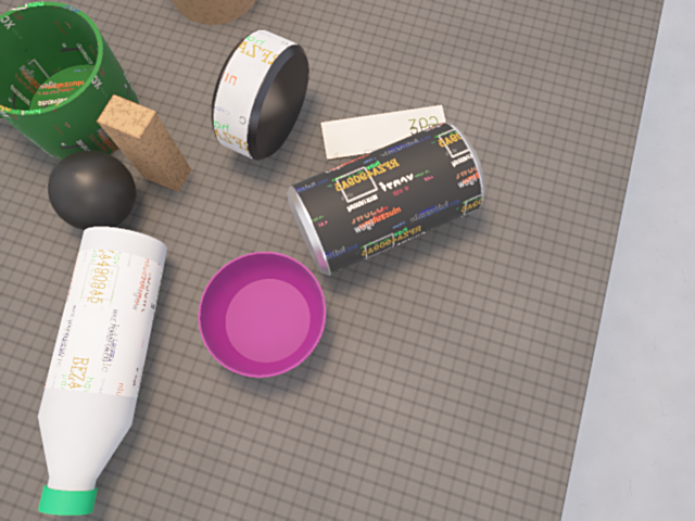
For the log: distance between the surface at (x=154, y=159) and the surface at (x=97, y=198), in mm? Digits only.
46
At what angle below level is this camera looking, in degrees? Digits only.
73
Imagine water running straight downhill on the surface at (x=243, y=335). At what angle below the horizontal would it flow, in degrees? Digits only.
0
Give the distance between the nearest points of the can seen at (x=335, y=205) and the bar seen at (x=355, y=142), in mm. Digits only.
15
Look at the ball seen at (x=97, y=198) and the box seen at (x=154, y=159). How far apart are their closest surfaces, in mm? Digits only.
5
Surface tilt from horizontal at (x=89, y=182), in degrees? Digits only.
23
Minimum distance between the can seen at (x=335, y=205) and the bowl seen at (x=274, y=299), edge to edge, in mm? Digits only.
6
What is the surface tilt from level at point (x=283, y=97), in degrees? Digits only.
90
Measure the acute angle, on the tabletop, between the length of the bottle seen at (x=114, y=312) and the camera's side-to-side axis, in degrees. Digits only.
84
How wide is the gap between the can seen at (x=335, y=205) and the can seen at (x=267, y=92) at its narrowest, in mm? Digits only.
34
